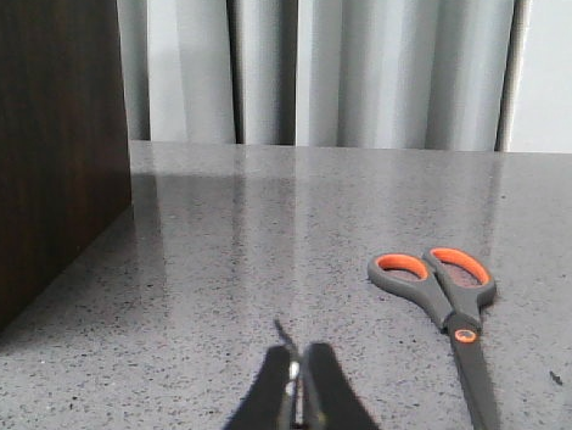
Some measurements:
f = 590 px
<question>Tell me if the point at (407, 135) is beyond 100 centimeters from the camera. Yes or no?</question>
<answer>no</answer>
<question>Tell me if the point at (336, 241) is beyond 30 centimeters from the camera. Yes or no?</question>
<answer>yes</answer>
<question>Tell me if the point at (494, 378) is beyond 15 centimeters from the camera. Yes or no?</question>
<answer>yes</answer>
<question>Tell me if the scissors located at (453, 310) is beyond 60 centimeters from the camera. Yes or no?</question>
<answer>no</answer>
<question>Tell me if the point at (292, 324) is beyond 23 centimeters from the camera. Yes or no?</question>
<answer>yes</answer>
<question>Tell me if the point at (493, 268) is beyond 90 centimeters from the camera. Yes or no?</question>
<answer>no</answer>
